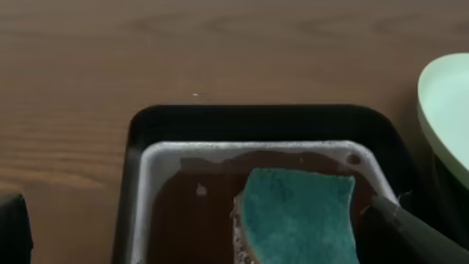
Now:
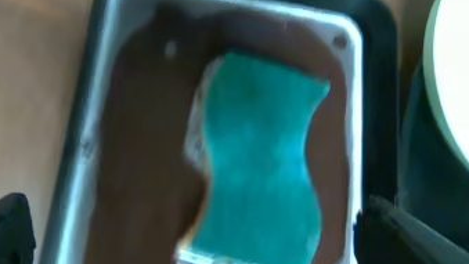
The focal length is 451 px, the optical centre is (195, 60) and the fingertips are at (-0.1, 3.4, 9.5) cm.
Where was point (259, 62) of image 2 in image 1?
[282, 169]
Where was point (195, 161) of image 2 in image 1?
out of view
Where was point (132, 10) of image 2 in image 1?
[161, 166]
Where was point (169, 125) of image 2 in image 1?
[215, 250]
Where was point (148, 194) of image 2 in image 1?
out of view
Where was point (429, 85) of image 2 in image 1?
[449, 163]
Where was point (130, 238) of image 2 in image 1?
out of view
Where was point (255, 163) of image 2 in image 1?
[308, 254]
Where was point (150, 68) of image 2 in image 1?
[185, 207]
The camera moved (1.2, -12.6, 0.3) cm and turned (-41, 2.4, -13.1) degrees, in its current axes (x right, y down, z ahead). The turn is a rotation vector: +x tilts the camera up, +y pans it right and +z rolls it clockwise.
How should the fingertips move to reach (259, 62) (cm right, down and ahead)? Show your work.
In image 1: (282, 169)
Lens distortion: small
Without the rotation = (282, 169) rotated by (41, -2.4, 13.1) degrees = (279, -153)
Shift in y = -153 − 62 = -215 px
Pixels from centre = -153 − 60 = -213 px
Depth = (focal length × move down − pixels from centre × move ahead) ÷ shift = (451 × (-12.6) − (-213) × 0.3) ÷ (-215) = (-5682.6 − (-63.9)) ÷ (-215) = -5618.7 ÷ (-215) = 26.1 cm
Right of the camera = (x − centre x) × depth ÷ focal length = (259 − 195) × 26.1 ÷ 451 = 3.7 cm
Down from the camera = (y − centre y) × depth ÷ focal length = (62 − 60) × 26.1 ÷ 451 = 0.1 cm
From the fingertips = (right, down, depth) − fingertips = (3.7, 0.1, 26.1) − (-0.1, 3.4, 9.5) = (3.8, -3.3, 16.6) cm
Between the fingers? no
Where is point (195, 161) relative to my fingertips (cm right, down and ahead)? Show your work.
In image 1: out of view, so can't triangulate
Estimated depth ≈ 26.4 cm
Right of the camera = (x − centre x) × depth ÷ focal length = (195 − 195) × 26.4 ÷ 451 = 0.0 cm
Down from the camera = (y − centre y) × depth ÷ focal length = (161 − 60) × 26.4 ÷ 451 = 5.9 cm
From the fingertips = (right, down, depth) − fingertips = (0.0, 5.9, 26.4) − (-0.1, 3.4, 9.5) = (0.1, 2.5, 16.9) cm
Between the fingers? no
